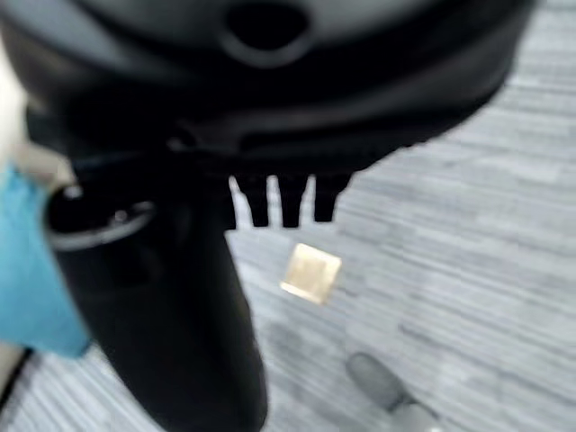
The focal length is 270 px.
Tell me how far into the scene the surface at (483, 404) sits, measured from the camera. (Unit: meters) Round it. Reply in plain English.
From where the picture was taken, the surface at (483, 404) is about 0.54 meters away.
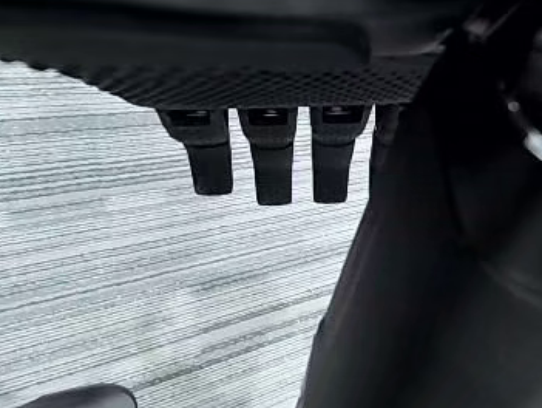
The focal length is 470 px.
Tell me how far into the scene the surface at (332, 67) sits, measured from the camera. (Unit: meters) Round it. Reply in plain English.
From where the picture was taken, the surface at (332, 67) is about 0.07 meters away.
